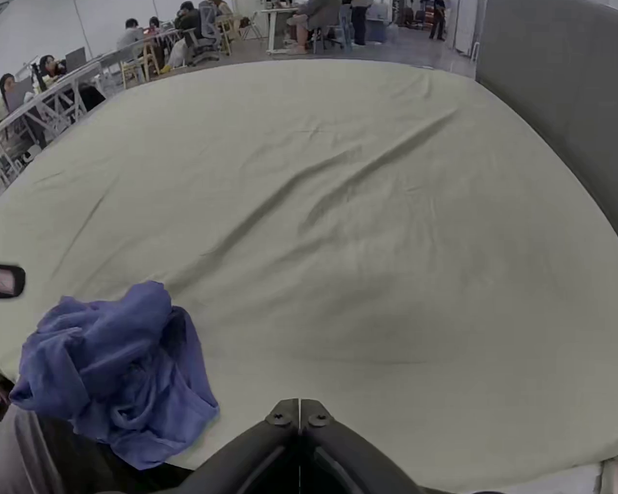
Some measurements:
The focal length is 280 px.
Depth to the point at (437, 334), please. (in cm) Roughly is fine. Roughly 26 centimetres from the viewpoint.
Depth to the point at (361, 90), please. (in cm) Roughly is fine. Roughly 77 centimetres from the viewpoint.
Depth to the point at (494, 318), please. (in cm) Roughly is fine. Roughly 27 centimetres from the viewpoint.
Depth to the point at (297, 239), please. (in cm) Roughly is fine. Roughly 36 centimetres from the viewpoint.
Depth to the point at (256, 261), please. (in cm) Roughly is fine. Roughly 34 centimetres from the viewpoint.
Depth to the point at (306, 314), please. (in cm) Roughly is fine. Roughly 29 centimetres from the viewpoint.
